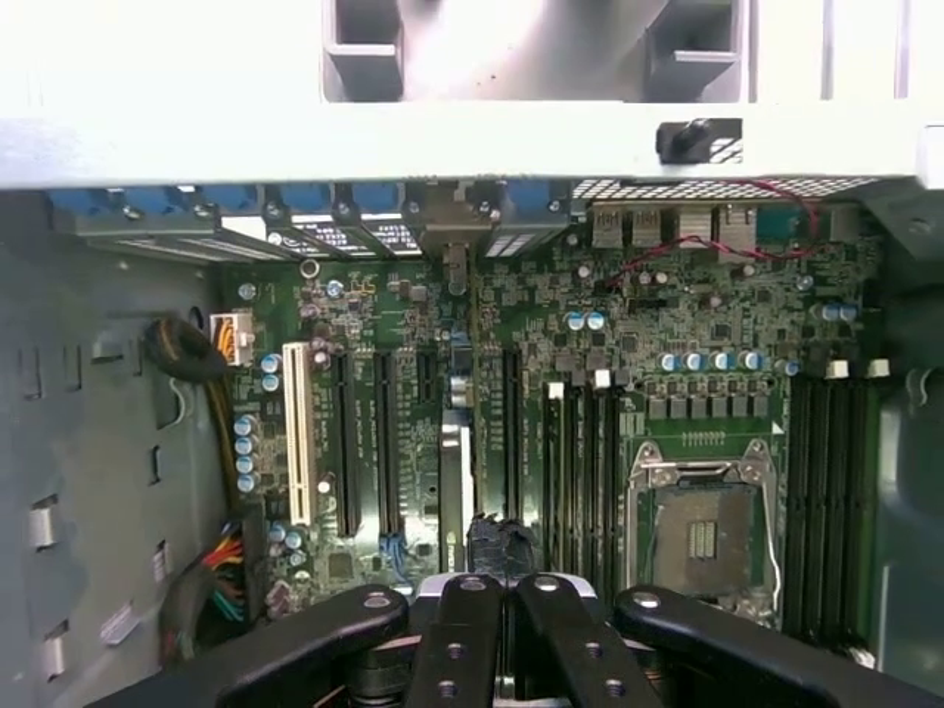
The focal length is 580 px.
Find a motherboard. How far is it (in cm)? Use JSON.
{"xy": [595, 401], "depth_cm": 28.1}
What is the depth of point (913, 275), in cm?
26.5
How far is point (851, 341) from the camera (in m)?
0.284
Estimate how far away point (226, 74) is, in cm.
28.2
